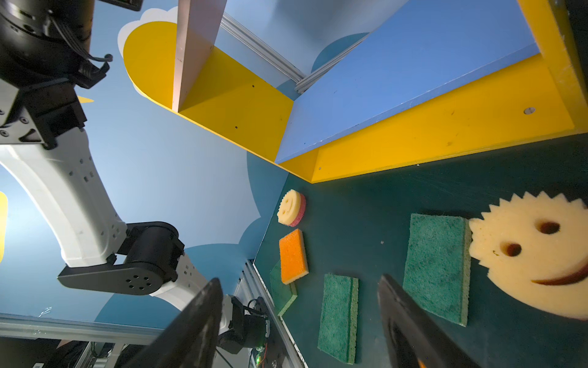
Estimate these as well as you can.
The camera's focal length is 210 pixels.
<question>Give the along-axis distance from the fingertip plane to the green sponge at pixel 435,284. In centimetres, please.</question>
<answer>roughly 10.6 centimetres</answer>
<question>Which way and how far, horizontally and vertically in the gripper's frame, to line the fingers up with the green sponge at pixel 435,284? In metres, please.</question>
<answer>right: 0.177 metres, down: 0.151 metres</answer>
